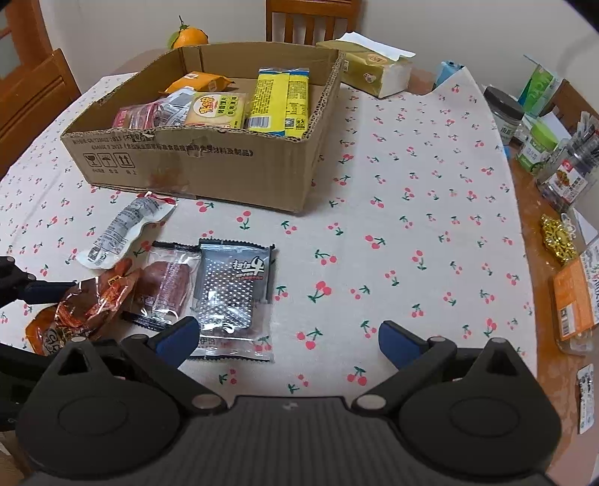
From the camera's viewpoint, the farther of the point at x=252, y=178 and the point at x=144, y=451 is the point at x=252, y=178.
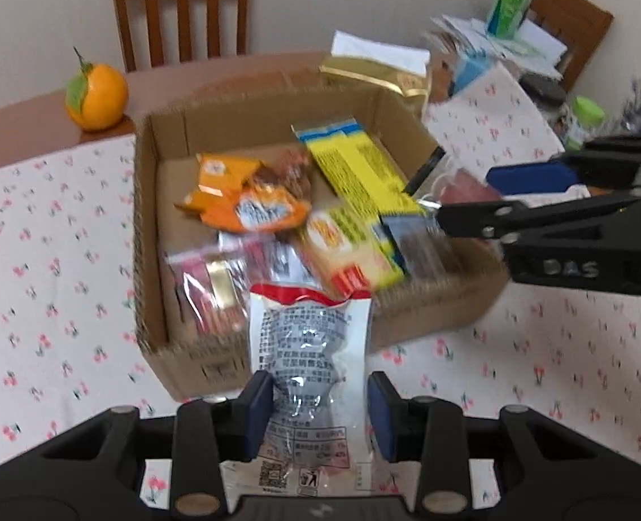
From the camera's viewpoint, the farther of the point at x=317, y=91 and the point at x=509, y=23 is the point at x=509, y=23.
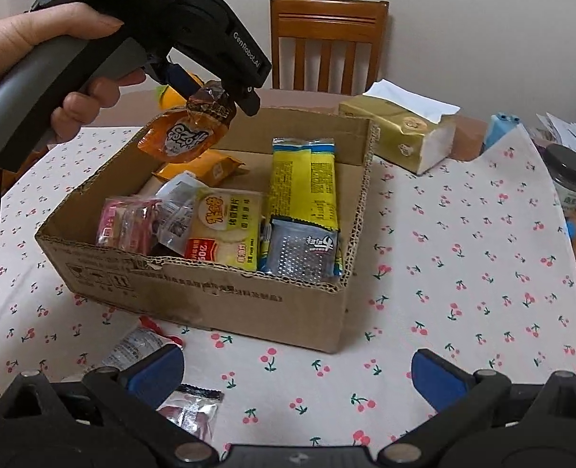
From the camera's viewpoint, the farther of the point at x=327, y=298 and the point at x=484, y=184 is the point at x=484, y=184.
